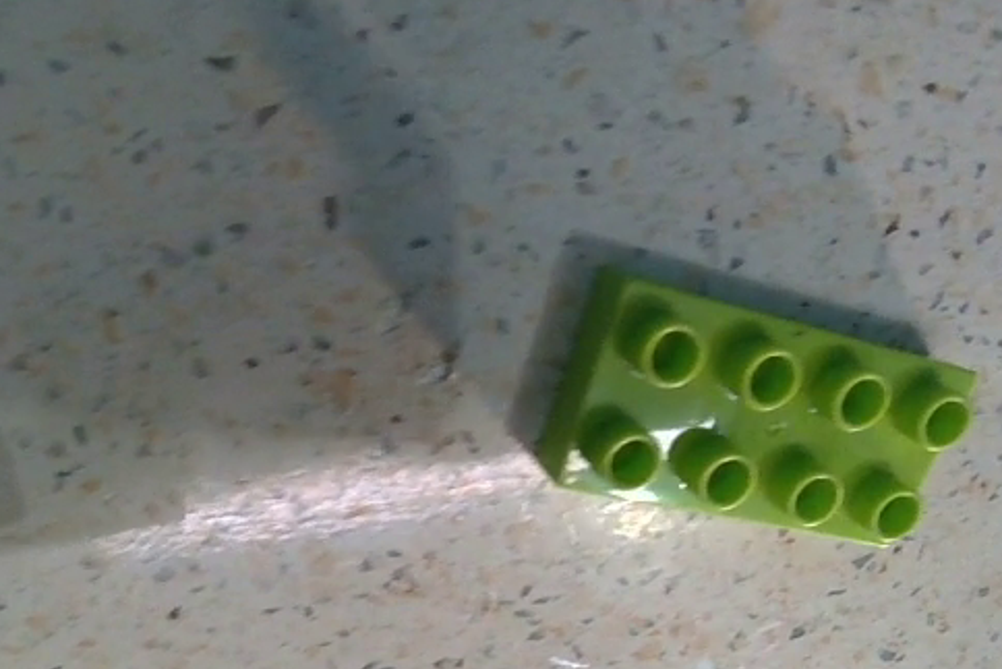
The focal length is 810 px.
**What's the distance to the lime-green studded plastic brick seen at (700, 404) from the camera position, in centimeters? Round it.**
12 cm

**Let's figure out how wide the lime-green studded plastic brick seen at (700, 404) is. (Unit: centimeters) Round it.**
3 cm

